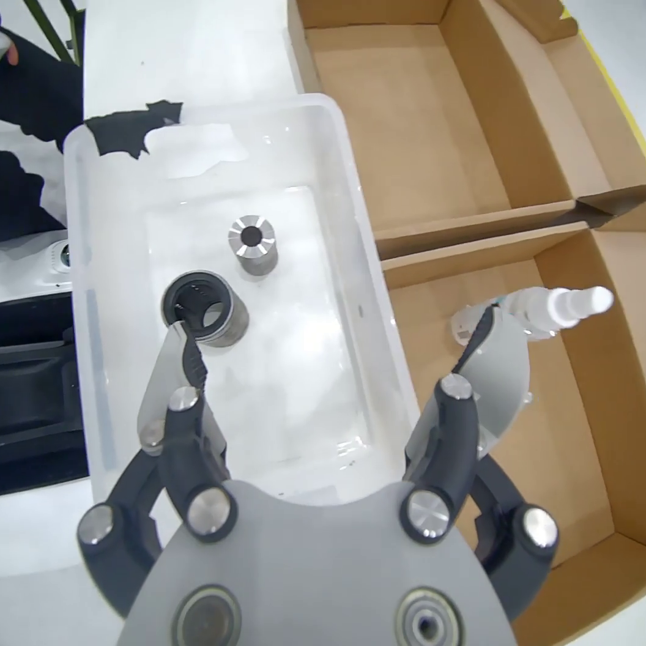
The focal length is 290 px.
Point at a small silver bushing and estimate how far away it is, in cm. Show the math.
Pixel: (251, 236)
Opposite edges: (231, 249), (274, 242)
Size in the image = √((274 - 231)² + (249 - 242)²) = 44 px
Physical size ≈ 3.5 cm
Depth = focal length · physical size / size in the image = 290 · 3.5 / 44 = 23.1 cm
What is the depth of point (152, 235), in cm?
28.2
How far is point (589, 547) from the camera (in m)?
0.27
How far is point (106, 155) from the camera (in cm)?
21.4
